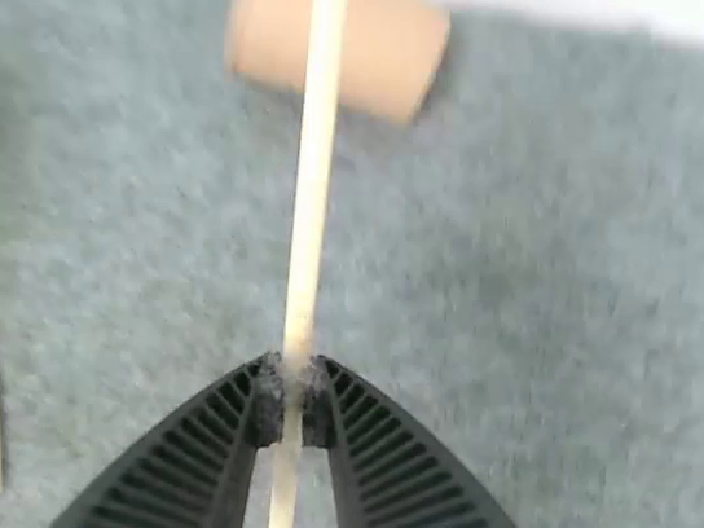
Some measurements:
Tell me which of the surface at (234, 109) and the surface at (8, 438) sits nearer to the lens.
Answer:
the surface at (8, 438)
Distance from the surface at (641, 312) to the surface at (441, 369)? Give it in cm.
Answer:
9.5 centimeters
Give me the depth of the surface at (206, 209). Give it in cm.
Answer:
26.9 centimeters
